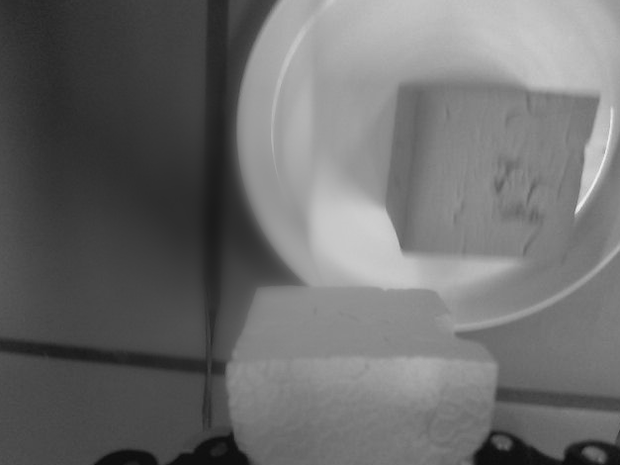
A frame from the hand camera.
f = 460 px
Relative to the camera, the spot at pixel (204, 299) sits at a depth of 25.6 cm.
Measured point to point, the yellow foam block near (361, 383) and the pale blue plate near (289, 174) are 14.4 cm apart.
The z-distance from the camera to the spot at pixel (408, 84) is 21.6 cm.
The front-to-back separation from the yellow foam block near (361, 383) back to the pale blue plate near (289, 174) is 12.7 cm.
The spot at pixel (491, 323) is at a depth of 23.6 cm.
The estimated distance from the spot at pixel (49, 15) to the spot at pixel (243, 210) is 13.0 cm.
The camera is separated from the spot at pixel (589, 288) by 24.4 cm.
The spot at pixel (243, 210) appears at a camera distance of 24.0 cm.
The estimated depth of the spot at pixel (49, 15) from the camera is 21.8 cm.
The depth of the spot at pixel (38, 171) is 24.0 cm.
